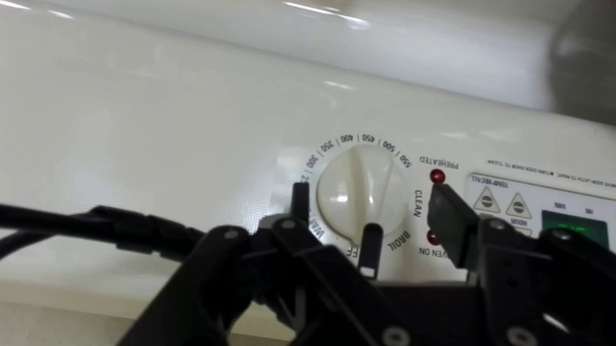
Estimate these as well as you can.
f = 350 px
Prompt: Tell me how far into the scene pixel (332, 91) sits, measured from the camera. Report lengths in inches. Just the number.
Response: 8.3

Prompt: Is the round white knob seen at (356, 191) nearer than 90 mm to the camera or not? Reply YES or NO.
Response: NO.

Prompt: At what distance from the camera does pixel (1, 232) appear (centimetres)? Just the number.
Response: 16.8

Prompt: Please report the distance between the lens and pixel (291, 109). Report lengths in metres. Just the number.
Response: 0.204

